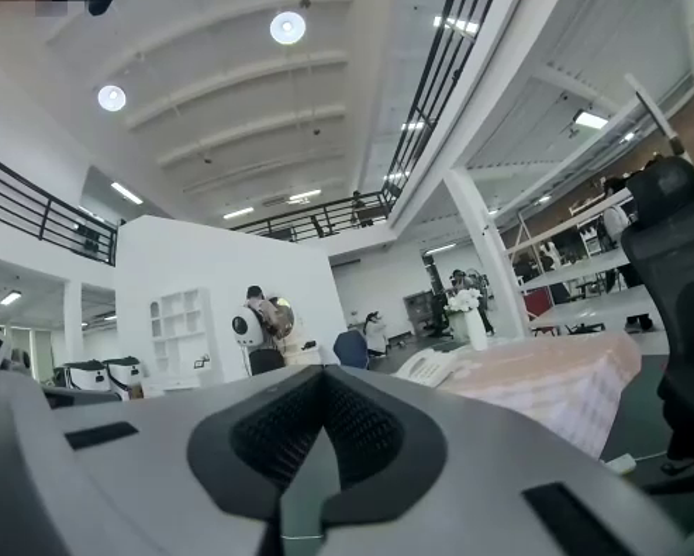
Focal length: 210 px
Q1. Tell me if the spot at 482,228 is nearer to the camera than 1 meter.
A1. no

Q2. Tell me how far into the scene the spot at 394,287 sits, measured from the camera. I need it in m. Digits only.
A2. 5.6

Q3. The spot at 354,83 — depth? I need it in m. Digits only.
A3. 3.8

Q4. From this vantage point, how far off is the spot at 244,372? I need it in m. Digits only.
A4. 2.6

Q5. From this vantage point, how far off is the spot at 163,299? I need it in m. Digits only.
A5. 2.6

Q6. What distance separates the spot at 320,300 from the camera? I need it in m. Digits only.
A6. 2.9

